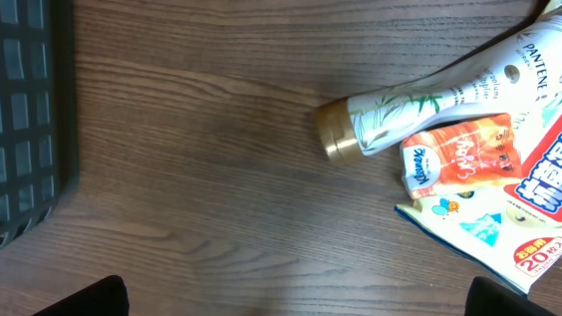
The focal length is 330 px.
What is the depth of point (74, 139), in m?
0.314
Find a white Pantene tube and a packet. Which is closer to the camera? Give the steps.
White Pantene tube: at (541, 70), depth ≈ 19.9 cm
Packet: at (461, 158), depth ≈ 23.3 cm
Compare the depths: 19.9 < 23.3
Closer to the camera: white Pantene tube
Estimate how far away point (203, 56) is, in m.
0.278
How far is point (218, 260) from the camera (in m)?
0.339
